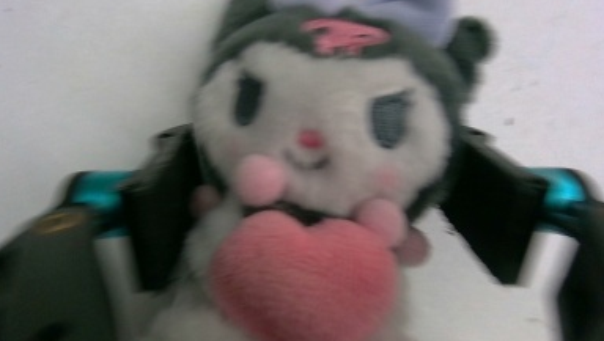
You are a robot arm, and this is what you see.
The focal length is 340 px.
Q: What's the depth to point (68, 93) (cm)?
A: about 10.1cm
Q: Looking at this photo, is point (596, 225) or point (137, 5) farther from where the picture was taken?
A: point (137, 5)
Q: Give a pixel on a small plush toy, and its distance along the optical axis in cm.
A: (326, 132), 7.4cm
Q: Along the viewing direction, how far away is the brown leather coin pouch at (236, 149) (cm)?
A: can't see any brown leather coin pouch
